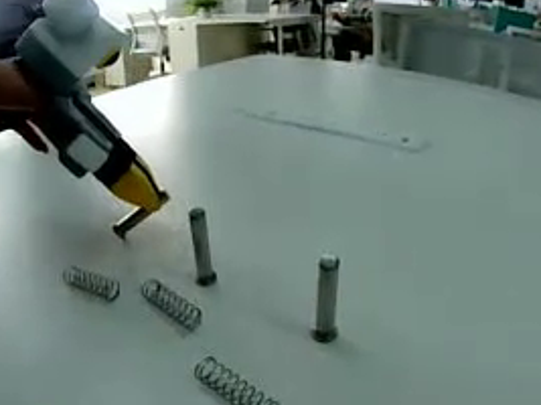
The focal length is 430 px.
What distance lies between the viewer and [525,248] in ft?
1.130

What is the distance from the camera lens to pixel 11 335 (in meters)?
0.259

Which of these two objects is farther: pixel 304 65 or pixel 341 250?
pixel 304 65

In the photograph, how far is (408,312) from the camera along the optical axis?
0.280 m

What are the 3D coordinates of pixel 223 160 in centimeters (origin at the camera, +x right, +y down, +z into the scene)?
(-5.8, -5.2, 53.5)

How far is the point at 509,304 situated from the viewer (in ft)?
0.917

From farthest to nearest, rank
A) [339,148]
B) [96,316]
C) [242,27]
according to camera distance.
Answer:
[242,27] → [339,148] → [96,316]

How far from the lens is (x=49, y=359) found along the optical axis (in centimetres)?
24.2

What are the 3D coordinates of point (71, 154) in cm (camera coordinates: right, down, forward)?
(-15.1, -3.8, 30.2)

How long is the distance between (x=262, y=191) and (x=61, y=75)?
0.789ft

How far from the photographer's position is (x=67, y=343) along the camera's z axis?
0.257m

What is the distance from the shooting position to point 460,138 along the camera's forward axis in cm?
61.0

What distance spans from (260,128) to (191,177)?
0.627 ft

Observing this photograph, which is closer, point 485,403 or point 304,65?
point 485,403

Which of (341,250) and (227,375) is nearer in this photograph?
(227,375)

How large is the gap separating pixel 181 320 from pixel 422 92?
0.808 metres

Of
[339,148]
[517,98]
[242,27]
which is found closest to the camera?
[339,148]

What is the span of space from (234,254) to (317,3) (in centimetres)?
431.3

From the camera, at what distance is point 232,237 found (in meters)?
0.372

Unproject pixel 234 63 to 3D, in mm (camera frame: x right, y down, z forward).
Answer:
(-107, -415, 1235)

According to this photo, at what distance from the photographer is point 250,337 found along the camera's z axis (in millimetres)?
266

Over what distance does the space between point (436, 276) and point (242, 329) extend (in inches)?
6.20

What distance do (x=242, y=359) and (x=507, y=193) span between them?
367 mm
